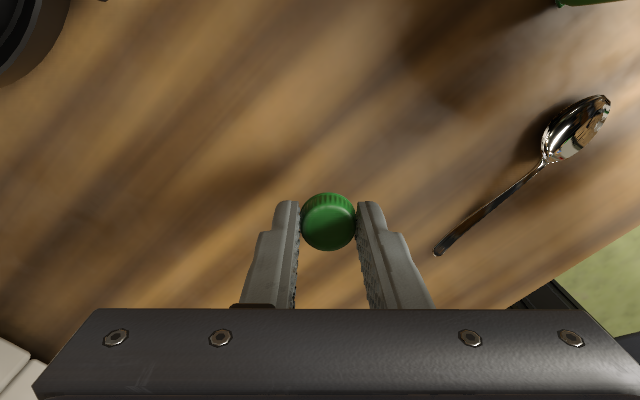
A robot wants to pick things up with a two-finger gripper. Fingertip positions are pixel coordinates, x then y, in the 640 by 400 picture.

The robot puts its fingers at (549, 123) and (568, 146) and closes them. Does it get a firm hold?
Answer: No

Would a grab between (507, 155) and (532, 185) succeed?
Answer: Yes

